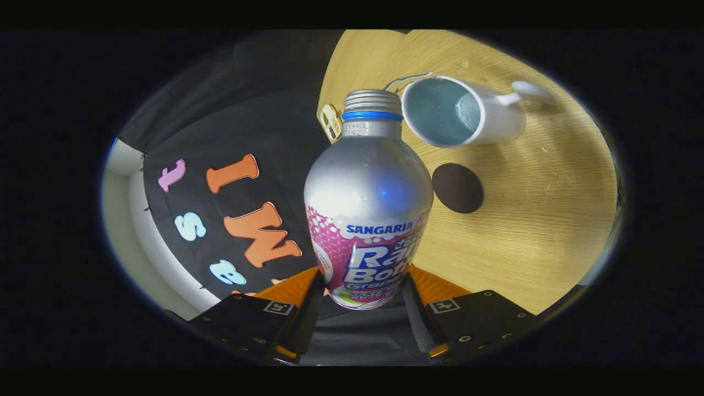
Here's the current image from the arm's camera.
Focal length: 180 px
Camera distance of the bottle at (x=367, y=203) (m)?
Depth: 0.063 metres.
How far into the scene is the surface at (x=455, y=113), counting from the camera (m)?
That's 0.173 metres.
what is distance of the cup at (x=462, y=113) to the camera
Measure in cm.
16.8 centimetres from the camera.
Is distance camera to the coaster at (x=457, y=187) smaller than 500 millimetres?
Yes.
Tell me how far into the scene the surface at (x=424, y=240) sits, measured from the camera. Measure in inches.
Looks like 15.0 inches.
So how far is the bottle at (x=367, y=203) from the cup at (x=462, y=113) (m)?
Roughly 0.226 metres.
